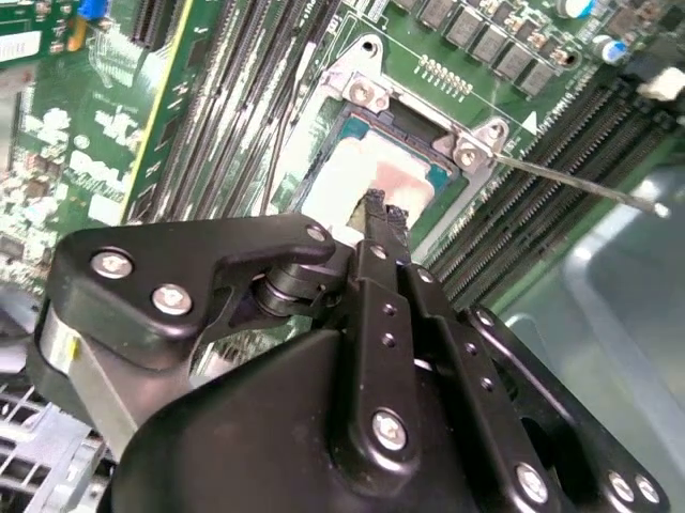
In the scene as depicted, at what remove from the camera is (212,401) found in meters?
0.06

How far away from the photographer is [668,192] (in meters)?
0.16

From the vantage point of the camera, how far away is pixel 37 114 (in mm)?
165

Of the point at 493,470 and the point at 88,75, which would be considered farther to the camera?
the point at 88,75

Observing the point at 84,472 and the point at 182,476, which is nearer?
the point at 182,476

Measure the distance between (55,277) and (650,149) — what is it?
0.19 metres

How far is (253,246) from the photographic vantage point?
9.5 centimetres

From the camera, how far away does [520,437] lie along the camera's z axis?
0.07 meters

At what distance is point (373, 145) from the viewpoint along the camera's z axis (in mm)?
157

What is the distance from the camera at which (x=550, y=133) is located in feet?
0.52

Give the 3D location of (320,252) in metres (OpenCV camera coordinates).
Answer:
(-0.005, 0.000, 0.108)

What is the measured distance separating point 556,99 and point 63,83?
0.597 feet

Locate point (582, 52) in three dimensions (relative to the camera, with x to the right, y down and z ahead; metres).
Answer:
(0.082, -0.069, 0.143)

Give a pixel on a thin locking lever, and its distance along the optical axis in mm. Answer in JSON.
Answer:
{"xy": [578, 182], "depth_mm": 118}

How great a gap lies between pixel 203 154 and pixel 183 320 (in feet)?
0.38

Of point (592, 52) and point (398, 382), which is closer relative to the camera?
point (398, 382)

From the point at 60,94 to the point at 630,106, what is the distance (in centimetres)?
20.9

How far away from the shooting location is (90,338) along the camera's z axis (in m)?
0.07
